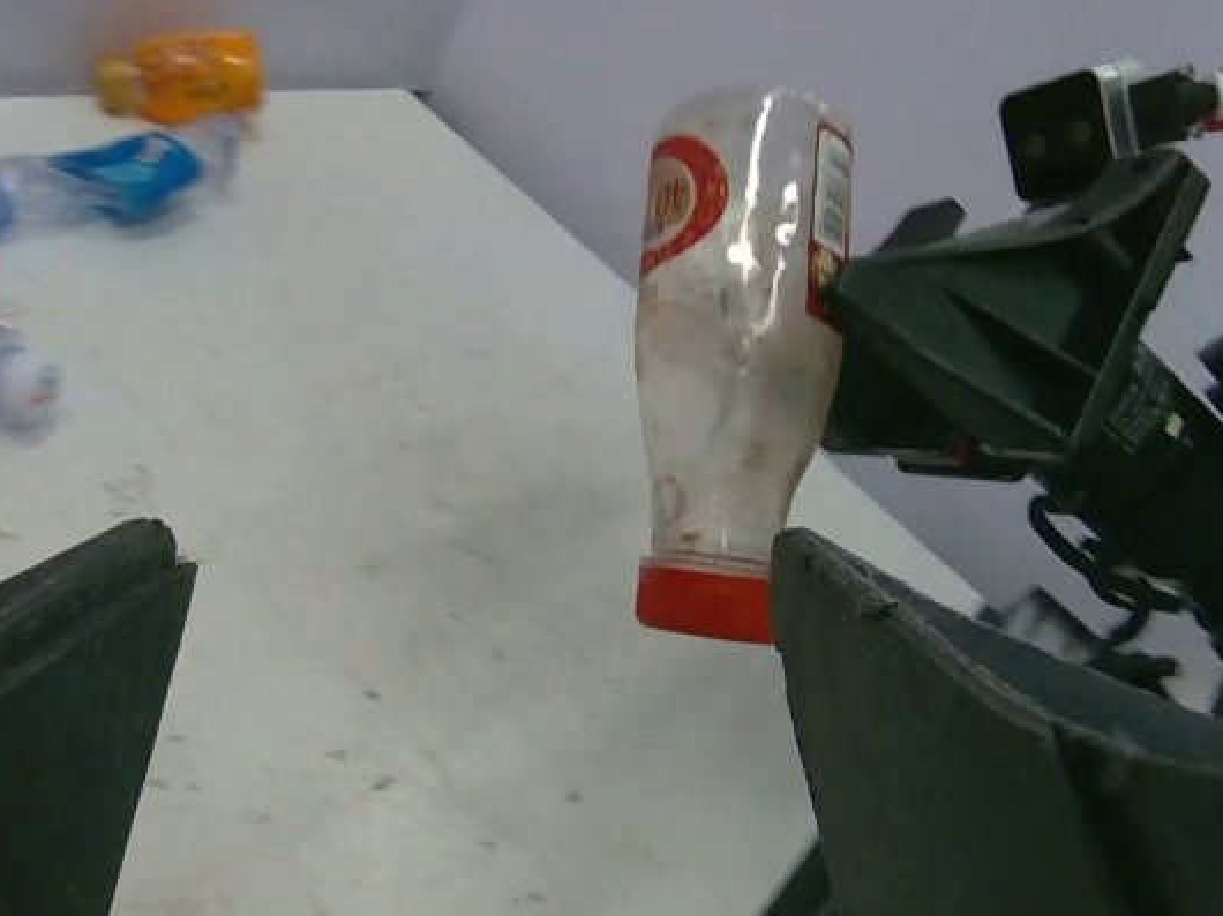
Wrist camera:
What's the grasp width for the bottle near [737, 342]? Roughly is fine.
5 cm.
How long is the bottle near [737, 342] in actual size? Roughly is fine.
14 cm.
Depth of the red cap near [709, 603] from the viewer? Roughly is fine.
25 cm.
